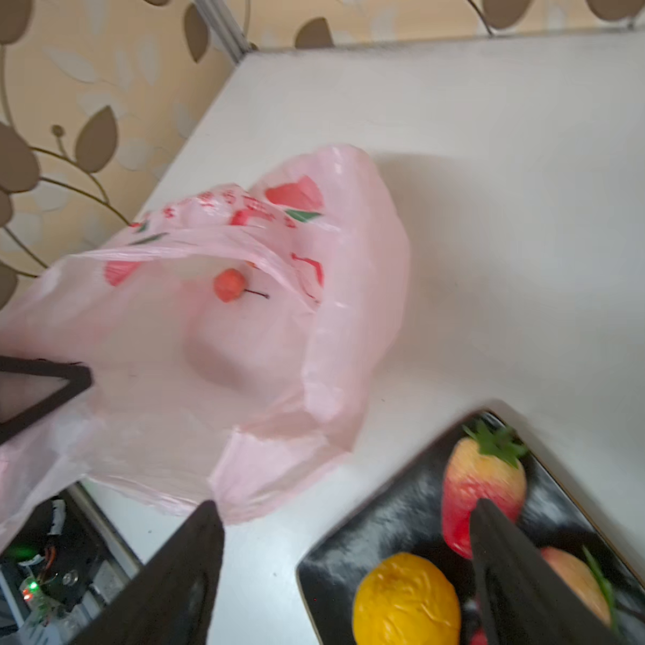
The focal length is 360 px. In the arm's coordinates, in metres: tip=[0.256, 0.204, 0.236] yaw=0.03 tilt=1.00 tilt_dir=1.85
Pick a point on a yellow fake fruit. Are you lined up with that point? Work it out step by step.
Yellow fake fruit: at (407, 606)
Where the gripper would land, going straight down: (441, 517)
Offset right in the image ≈ -0.021 m
Offset up in the image ≈ -0.043 m
Image right, in the arm's axes = (cos(yaw), sin(yaw)) = (cos(0.03), sin(0.03)) = (1.000, 0.030)
Image up, in the arm's axes = (-sin(yaw), cos(yaw)) = (-0.030, 1.000)
Move = offset right × image right + offset up × image up = -0.021 × (1.000, 0.030) + (-0.043) × (-0.030, 1.000) = (-0.020, -0.044) m
New position = tip + move = (0.256, 0.204) + (-0.020, -0.044) = (0.236, 0.160) m
Distance to move = √((-0.020)² + (-0.044)²) = 0.048 m
Lined up (within 0.02 m)? 0.048 ≥ 0.02, so no
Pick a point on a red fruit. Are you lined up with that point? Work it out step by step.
Red fruit: at (482, 471)
Where the gripper would land, going straight down: (441, 517)
Offset right in the image ≈ 0.033 m
Offset up in the image ≈ 0.025 m
Image right, in the arm's axes = (cos(yaw), sin(yaw)) = (cos(0.03), sin(0.03)) = (1.000, 0.030)
Image up, in the arm's axes = (-sin(yaw), cos(yaw)) = (-0.030, 1.000)
Move = offset right × image right + offset up × image up = 0.033 × (1.000, 0.030) + 0.025 × (-0.030, 1.000) = (0.032, 0.026) m
New position = tip + move = (0.256, 0.204) + (0.032, 0.026) = (0.288, 0.230) m
Distance to move = √(0.032² + 0.026²) = 0.041 m
Lined up (within 0.02 m)? 0.041 ≥ 0.02, so no
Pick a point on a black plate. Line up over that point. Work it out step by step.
Black plate: at (396, 522)
Where the gripper would land, going straight down: (441, 517)
Offset right in the image ≈ -0.036 m
Offset up in the image ≈ -0.003 m
Image right, in the arm's axes = (cos(yaw), sin(yaw)) = (cos(0.03), sin(0.03)) = (1.000, 0.030)
Image up, in the arm's axes = (-sin(yaw), cos(yaw)) = (-0.030, 1.000)
Move = offset right × image right + offset up × image up = -0.036 × (1.000, 0.030) + (-0.003) × (-0.030, 1.000) = (-0.036, -0.004) m
New position = tip + move = (0.256, 0.204) + (-0.036, -0.004) = (0.220, 0.200) m
Distance to move = √((-0.036)² + (-0.004)²) = 0.036 m
Already lined up (within 0.02 m)? 0.036 ≥ 0.02, so no
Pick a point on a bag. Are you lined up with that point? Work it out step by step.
Bag: at (250, 442)
Where the gripper would land, going straight down: (441, 517)
Offset right in the image ≈ -0.080 m
Offset up in the image ≈ 0.034 m
Image right, in the arm's axes = (cos(yaw), sin(yaw)) = (cos(0.03), sin(0.03)) = (1.000, 0.030)
Image up, in the arm's axes = (-sin(yaw), cos(yaw)) = (-0.030, 1.000)
Move = offset right × image right + offset up × image up = -0.080 × (1.000, 0.030) + 0.034 × (-0.030, 1.000) = (-0.081, 0.032) m
New position = tip + move = (0.256, 0.204) + (-0.081, 0.032) = (0.175, 0.236) m
Distance to move = √((-0.081)² + 0.032²) = 0.087 m
Lined up (within 0.02 m)? 0.087 ≥ 0.02, so no
